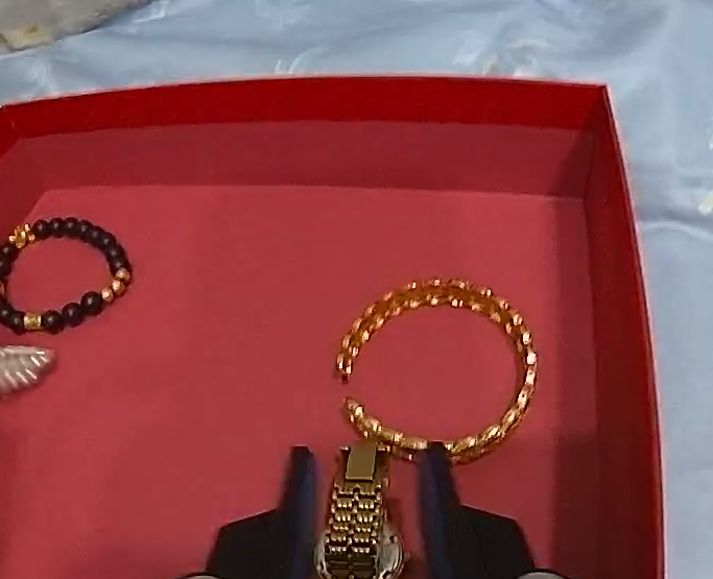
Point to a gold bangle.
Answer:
[442,369]

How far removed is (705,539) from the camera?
13.7 cm

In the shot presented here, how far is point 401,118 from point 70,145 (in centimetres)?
13.9

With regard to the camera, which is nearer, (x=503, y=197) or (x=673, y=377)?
(x=673, y=377)

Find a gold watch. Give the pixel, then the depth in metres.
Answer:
(356, 552), 0.140 metres

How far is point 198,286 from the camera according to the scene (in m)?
0.217

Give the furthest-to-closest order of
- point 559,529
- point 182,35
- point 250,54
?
point 182,35 > point 250,54 > point 559,529

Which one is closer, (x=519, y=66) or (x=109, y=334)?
(x=109, y=334)

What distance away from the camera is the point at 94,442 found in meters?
0.181

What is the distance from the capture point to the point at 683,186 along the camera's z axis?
20.6 centimetres

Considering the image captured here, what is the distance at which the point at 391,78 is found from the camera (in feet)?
0.671

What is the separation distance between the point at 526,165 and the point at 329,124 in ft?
0.231

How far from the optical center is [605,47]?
0.763 ft

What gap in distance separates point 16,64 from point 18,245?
0.605ft

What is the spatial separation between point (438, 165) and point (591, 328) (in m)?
0.080

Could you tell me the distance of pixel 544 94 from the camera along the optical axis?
196 millimetres

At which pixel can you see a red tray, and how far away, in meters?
(625,276), 0.147 meters

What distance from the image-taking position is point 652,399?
0.377ft

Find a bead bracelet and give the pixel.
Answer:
(61,276)

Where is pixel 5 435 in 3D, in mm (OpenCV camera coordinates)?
(-115, 47, 185)

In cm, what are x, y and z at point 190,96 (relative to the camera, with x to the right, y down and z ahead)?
(-6.1, -7.1, 22.4)
